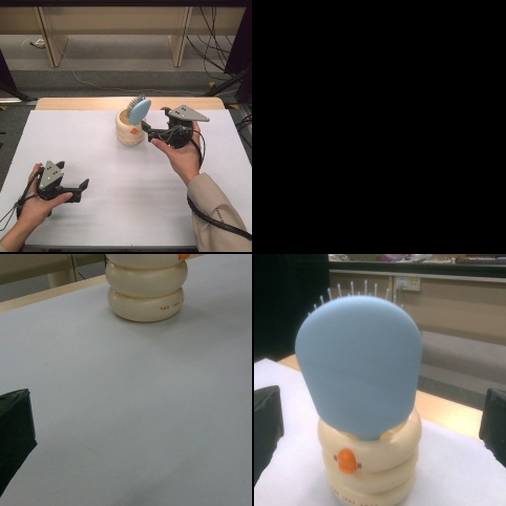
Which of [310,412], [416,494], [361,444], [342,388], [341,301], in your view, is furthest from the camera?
[310,412]

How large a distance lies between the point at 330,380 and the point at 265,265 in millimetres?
1375

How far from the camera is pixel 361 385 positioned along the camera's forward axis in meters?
0.142

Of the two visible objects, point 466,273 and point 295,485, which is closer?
point 295,485

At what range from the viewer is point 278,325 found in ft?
4.631

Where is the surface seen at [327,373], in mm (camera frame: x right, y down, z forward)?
(-32, -4, 136)

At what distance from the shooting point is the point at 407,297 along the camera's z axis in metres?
1.670

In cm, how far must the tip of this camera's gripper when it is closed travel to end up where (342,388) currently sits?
3.8

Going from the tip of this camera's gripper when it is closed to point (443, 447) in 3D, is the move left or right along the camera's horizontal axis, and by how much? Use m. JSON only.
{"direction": "right", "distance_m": 0.087}

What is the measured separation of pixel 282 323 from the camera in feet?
4.696

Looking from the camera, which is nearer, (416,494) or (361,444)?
(361,444)

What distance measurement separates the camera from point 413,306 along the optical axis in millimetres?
1692

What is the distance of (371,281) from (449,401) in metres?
1.504

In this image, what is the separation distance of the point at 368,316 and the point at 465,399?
1617 mm

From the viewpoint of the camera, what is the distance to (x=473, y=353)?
221.5 centimetres

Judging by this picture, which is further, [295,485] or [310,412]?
[310,412]

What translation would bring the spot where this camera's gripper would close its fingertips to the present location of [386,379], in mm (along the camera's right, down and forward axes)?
(5, -7, 27)

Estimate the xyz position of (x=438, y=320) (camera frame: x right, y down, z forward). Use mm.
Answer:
(409, -421, 1660)

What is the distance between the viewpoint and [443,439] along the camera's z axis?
335 mm

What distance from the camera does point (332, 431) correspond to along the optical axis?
8.01 inches

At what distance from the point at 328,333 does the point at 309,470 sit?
224 millimetres

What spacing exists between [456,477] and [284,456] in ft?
0.727

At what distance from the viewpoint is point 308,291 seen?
135.1 centimetres

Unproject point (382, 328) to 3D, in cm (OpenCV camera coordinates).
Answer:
(0.1, -2.6, 11.9)

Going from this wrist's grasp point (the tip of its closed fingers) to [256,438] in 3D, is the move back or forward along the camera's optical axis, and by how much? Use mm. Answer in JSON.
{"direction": "back", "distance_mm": 43}

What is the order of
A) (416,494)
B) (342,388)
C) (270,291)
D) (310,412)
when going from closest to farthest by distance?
1. (342,388)
2. (416,494)
3. (310,412)
4. (270,291)

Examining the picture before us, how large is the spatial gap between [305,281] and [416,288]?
745 mm
